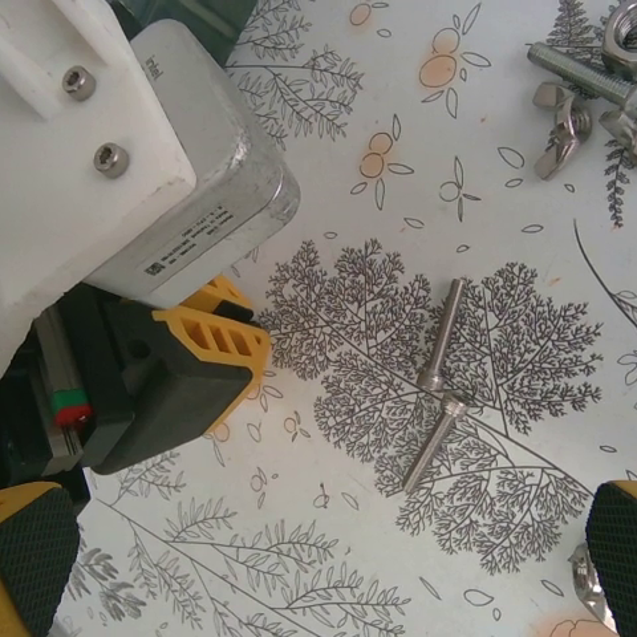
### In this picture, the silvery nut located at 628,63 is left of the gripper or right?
Easy: right.

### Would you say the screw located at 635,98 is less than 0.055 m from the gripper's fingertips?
Nope

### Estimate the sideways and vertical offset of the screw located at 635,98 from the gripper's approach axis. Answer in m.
Move the gripper 0.078 m right and 0.063 m up.

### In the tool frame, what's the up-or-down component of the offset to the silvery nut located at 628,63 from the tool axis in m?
0.072 m up in the wrist view.

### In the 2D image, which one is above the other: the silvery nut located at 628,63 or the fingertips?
In the 2D image, the silvery nut located at 628,63 is above the fingertips.

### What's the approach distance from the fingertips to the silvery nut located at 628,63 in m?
Estimated 0.081 m.

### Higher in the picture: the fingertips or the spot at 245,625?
In the picture, the fingertips appear higher than the spot at 245,625.

